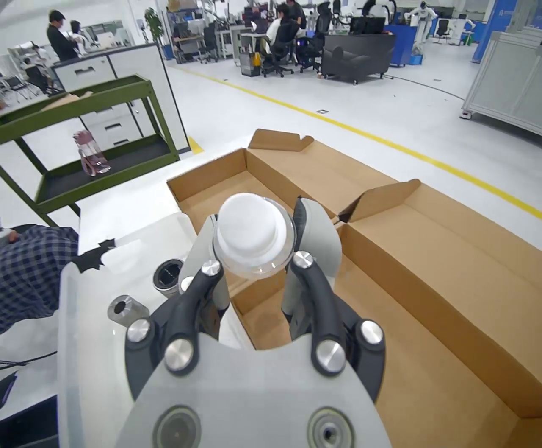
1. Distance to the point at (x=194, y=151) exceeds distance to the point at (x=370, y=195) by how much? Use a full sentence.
With the point at (x=370, y=195) set to zero depth, the point at (x=194, y=151) sits at 5.6 ft.
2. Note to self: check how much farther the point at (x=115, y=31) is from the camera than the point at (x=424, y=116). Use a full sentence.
Measured from the camera, the point at (x=115, y=31) sits behind the point at (x=424, y=116) by 6.9 ft.
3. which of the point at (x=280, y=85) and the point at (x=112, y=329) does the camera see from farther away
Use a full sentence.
Of the pair the point at (x=280, y=85) and the point at (x=112, y=329), the one farther out is the point at (x=280, y=85).
